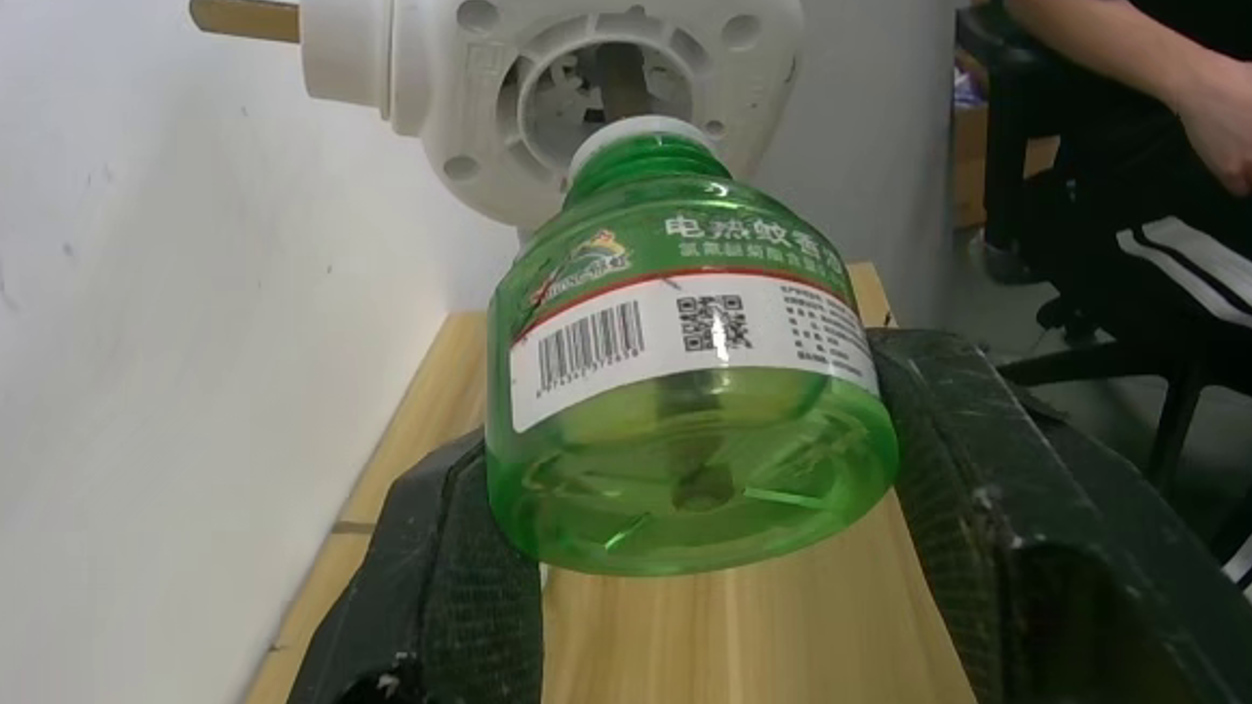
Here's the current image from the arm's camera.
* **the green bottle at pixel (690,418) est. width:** 38 millimeters
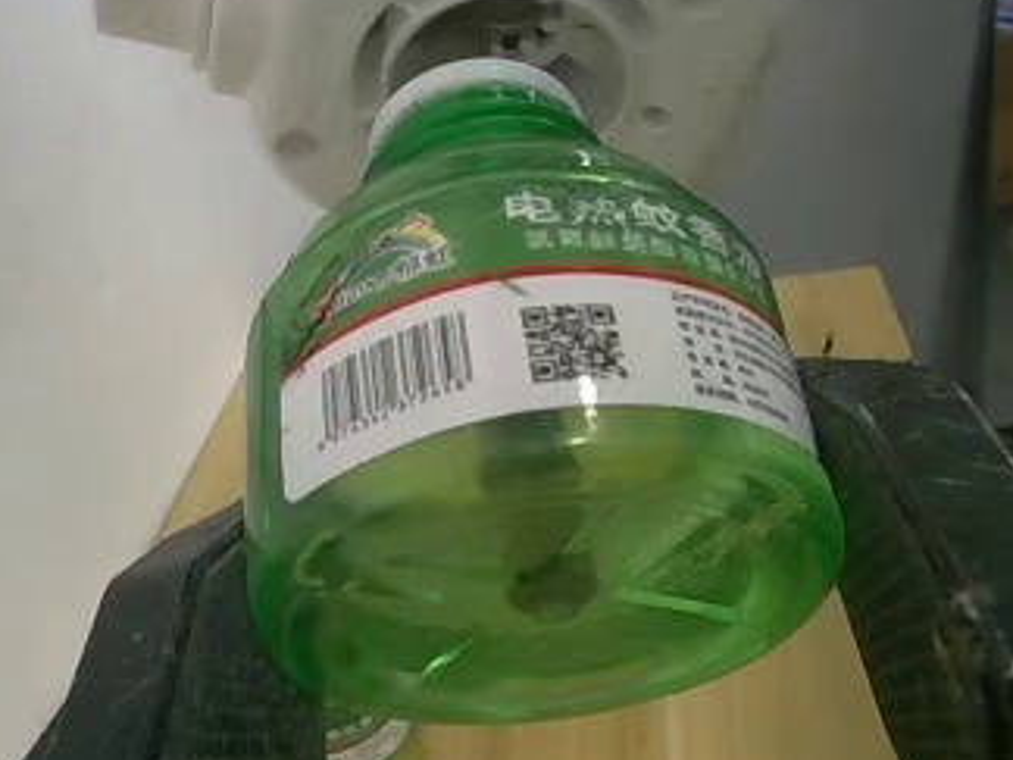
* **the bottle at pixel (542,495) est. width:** 38 millimeters
